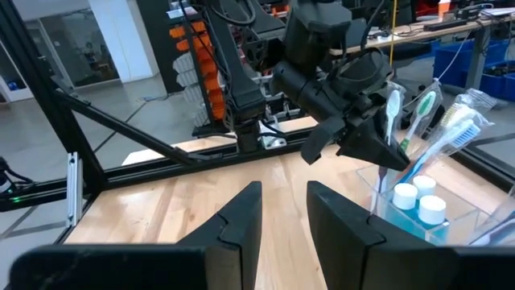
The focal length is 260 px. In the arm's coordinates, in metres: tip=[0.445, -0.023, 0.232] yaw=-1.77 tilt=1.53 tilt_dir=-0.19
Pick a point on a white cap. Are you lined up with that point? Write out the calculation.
White cap: pixel (431, 209)
Where the gripper would land if it went straight down: below the image
Gap right in the image ≈ 0.139 m
Gap up in the image ≈ 0.119 m
Image right, in the arm's axes = (cos(yaw), sin(yaw)) = (cos(-1.77), sin(-1.77)) = (-0.198, -0.980)
Image up, in the arm's axes = (-sin(yaw), cos(yaw)) = (0.980, -0.198)
Move = gap right * image right + gap up * image up = 0.139 * (-0.198, -0.980) + 0.119 * (0.980, -0.198) = (0.089, -0.160) m
Goal = tip + move = (0.445, -0.023) + (0.089, -0.160) = (0.534, -0.183) m
Distance to move = sqrt(0.089^2 + (-0.160)^2) = 0.183 m
Lined up (within 0.02 m)? 0.183 >= 0.02, so no
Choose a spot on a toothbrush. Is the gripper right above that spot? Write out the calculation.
Toothbrush: pixel (426, 103)
Where the gripper would land if it went straight down: below the image
Gap right in the image ≈ 0.187 m
Gap up in the image ≈ 0.218 m
Image right, in the arm's axes = (cos(yaw), sin(yaw)) = (cos(-1.77), sin(-1.77)) = (-0.198, -0.980)
Image up, in the arm's axes = (-sin(yaw), cos(yaw)) = (0.980, -0.198)
Move = gap right * image right + gap up * image up = 0.187 * (-0.198, -0.980) + 0.218 * (0.980, -0.198) = (0.177, -0.226) m
Goal = tip + move = (0.445, -0.023) + (0.177, -0.226) = (0.622, -0.249) m
Distance to move = sqrt(0.177^2 + (-0.226)^2) = 0.287 m
Lined up (within 0.02 m)? 0.287 >= 0.02, so no
